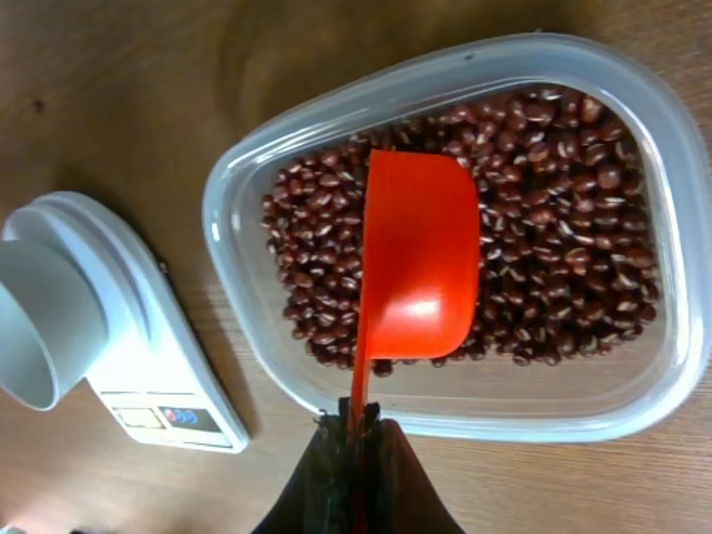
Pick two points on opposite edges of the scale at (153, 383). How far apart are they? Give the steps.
Actual span ≈ 22.2 cm
Edges: (46, 194), (198, 449)
Span in the image = √((198 − 46)² + (449 − 194)²) = 297 px
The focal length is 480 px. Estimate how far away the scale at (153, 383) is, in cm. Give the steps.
Distance = focal length × actual span ÷ span in the image = 480 × 22.2 ÷ 297 = 35.9 cm
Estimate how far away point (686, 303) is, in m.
0.12
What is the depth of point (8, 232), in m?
0.34
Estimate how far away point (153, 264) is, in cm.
32.2
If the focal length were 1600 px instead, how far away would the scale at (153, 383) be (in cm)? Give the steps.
Distance = focal length × actual span ÷ span in the image = 1600 × 22.2 ÷ 297 = 119.6 cm
